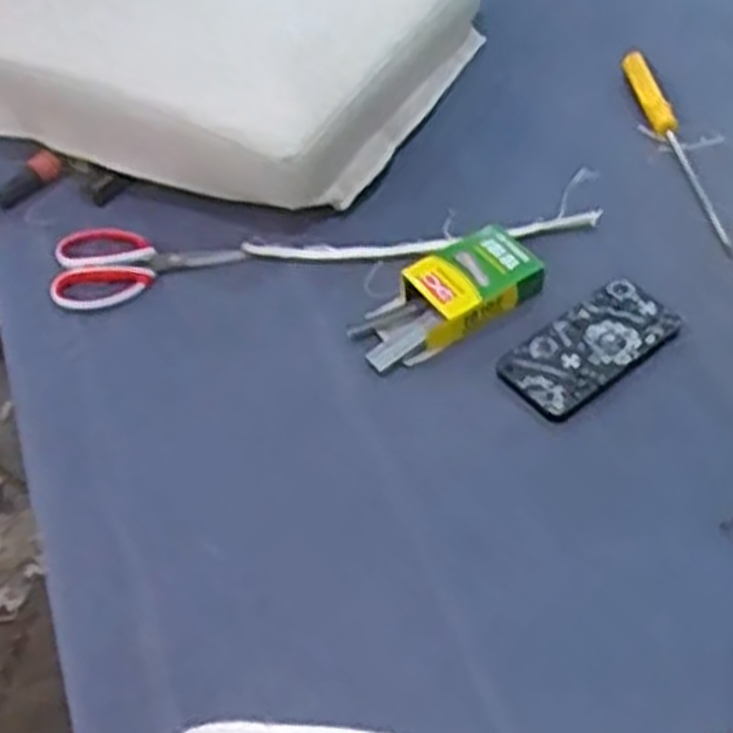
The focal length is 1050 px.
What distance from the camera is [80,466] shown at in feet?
2.83

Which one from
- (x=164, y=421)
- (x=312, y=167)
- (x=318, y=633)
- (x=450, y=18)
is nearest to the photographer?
(x=318, y=633)

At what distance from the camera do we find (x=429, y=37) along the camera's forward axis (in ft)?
3.59

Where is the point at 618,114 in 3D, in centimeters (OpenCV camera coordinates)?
(27.2, -27.2, 113.7)

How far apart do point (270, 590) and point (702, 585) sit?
12.61 inches

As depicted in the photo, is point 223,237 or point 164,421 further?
point 223,237

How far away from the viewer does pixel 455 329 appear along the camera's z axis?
3.089 ft

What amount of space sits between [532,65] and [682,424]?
51.4cm

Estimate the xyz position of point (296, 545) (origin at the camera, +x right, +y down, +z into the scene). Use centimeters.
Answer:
(-5.3, 13.6, 79.9)

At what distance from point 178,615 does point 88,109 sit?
0.52 meters

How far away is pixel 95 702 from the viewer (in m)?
0.73

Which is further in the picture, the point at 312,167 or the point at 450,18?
the point at 450,18

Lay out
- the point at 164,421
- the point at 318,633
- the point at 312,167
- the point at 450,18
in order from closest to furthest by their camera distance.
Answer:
the point at 318,633 < the point at 164,421 < the point at 312,167 < the point at 450,18

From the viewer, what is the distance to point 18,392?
3.045 ft

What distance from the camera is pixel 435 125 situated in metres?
1.12

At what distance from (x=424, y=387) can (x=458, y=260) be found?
128mm

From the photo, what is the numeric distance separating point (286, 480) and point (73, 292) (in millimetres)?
306

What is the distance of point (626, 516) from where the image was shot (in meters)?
0.82

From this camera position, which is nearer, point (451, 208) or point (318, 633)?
point (318, 633)

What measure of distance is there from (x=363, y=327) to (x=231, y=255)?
0.16 metres

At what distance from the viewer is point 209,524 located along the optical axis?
2.683 feet

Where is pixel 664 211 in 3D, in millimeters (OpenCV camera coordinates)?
(297, -155, 1048)

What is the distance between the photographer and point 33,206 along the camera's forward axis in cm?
105.0
